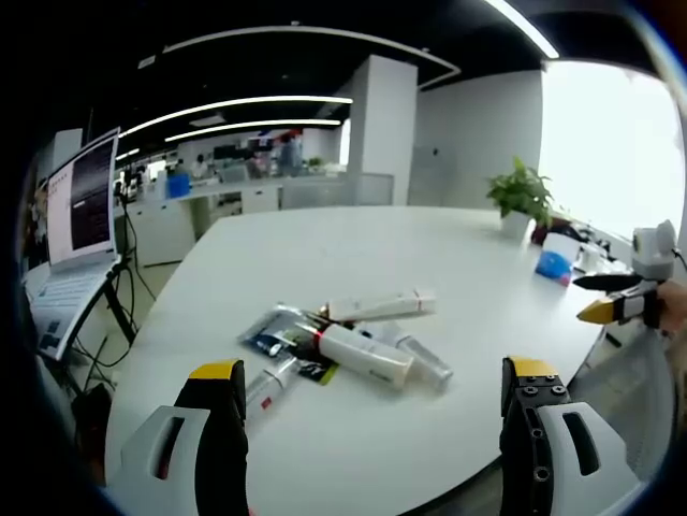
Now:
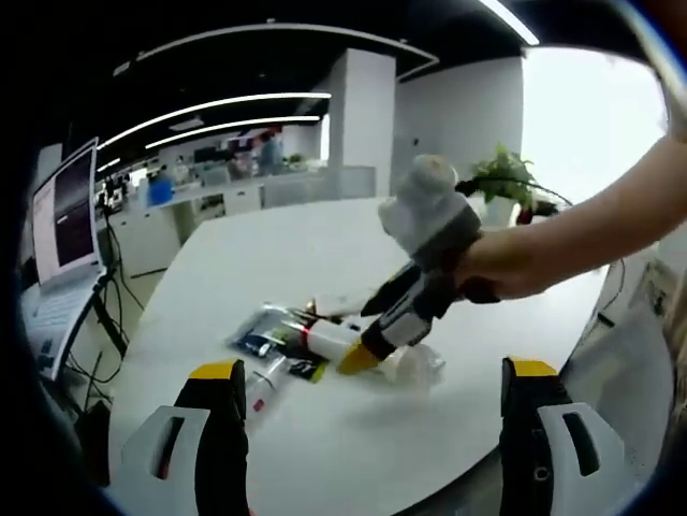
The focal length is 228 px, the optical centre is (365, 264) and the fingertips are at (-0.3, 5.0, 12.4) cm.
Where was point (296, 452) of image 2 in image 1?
[301, 451]
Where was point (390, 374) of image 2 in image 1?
[398, 381]
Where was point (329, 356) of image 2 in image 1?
[339, 360]
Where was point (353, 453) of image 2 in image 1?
[357, 455]
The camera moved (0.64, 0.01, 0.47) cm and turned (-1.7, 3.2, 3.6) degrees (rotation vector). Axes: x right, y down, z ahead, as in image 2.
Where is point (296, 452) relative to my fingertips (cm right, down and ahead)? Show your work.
Match in image 1: (301, 451)
Lens distortion: too large to triangulate
Depth ~ 16.2 cm
Right of the camera ~ -6.9 cm
Down from the camera ~ 18.7 cm
From the fingertips = (right, down, depth) - fingertips = (-6.9, 18.7, 16.2) - (-0.3, 5.0, 12.4) = (-6.6, 13.7, 3.8) cm
Between the fingers? no
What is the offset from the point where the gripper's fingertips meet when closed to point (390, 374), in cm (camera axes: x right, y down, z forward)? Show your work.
Match in image 1: (398, 381)
Lens distortion: small
With the camera's turn undone = (398, 381) rotated by (1.7, -3.2, -3.6) degrees = (392, 370)
Parallax in y = 370 - 374 = -4 px, too small to triangulate
Depth ~ 24.5 cm
Right of the camera ~ 2.9 cm
Down from the camera ~ 12.9 cm
From the fingertips = (right, down, depth) - fingertips = (2.9, 12.9, 24.5) - (-0.3, 5.0, 12.4) = (3.2, 7.9, 12.1) cm
Between the fingers? no
